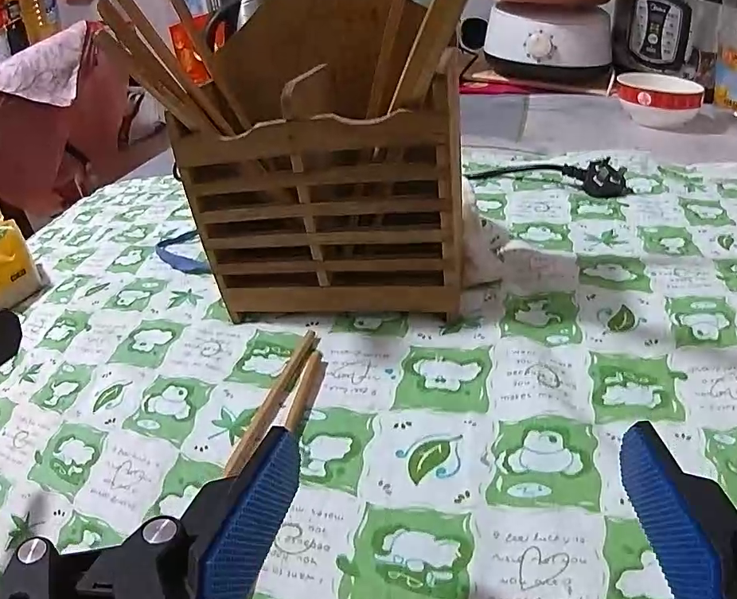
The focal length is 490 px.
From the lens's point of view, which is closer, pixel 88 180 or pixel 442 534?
pixel 442 534

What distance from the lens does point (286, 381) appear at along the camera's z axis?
241mm

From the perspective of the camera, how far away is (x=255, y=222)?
0.851 feet

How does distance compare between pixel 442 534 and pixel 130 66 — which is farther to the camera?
pixel 130 66

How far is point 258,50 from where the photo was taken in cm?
25.1

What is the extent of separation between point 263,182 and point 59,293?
26.1 centimetres

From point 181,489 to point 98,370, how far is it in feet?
0.40

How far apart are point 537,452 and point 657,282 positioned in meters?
0.14

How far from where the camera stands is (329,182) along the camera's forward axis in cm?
23.0

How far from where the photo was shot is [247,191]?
24.9cm

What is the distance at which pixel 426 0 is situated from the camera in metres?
0.70

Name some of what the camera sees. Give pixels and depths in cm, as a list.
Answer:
- black plug [600,175]: 35.3 cm

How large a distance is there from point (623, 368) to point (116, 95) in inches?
84.52

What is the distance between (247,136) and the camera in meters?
0.22

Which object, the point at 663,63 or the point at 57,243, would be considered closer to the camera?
the point at 57,243

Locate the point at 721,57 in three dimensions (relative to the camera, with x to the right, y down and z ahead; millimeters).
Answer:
(464, -341, 479)

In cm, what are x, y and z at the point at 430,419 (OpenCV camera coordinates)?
(2.6, 5.2, 20.8)

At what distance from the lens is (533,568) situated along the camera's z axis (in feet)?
0.47
